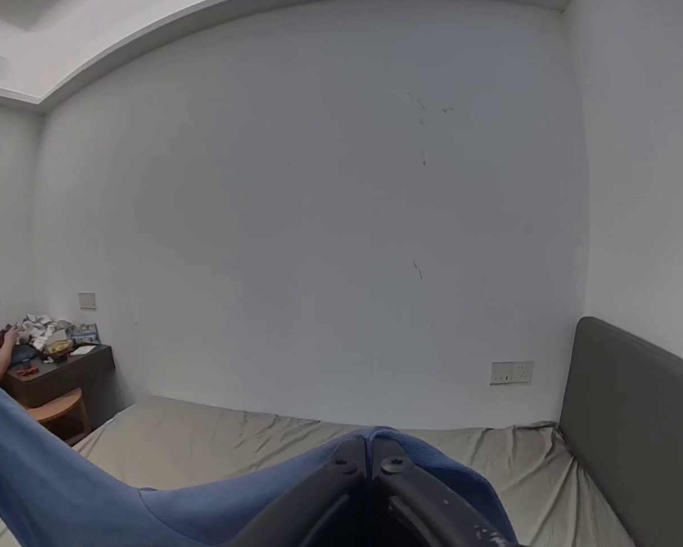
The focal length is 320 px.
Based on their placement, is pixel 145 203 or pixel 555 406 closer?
pixel 555 406

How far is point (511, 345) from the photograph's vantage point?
107.8cm

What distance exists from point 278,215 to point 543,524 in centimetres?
136.3

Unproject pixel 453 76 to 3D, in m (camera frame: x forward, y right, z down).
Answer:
(1.040, 0.408, -0.767)

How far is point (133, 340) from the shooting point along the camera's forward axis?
1433mm

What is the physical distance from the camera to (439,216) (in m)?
1.100

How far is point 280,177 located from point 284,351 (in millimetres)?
686

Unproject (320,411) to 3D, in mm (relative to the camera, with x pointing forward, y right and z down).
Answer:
(1251, -98, 570)

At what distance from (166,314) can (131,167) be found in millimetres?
754

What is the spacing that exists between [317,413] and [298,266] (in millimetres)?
612

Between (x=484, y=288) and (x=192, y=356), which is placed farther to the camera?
(x=192, y=356)

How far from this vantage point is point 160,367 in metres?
1.407

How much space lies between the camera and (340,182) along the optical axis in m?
1.160

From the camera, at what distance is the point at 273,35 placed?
1163mm

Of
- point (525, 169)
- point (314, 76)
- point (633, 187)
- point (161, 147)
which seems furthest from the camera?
point (161, 147)

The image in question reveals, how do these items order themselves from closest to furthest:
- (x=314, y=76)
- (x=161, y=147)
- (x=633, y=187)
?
(x=633, y=187) < (x=314, y=76) < (x=161, y=147)

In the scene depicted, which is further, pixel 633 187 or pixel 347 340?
pixel 347 340

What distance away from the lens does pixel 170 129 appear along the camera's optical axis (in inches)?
50.77

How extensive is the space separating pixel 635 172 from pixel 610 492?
0.993 m

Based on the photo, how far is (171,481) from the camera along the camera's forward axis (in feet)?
2.709

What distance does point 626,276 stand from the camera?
745 millimetres

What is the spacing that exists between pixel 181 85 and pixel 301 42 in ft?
1.981

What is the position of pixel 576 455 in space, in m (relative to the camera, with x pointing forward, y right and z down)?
(0.813, 0.839, 0.644)
